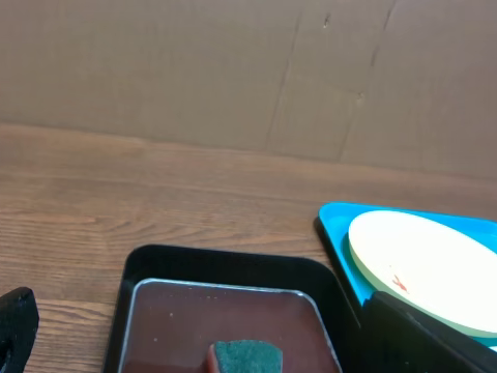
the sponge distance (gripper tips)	162 millimetres
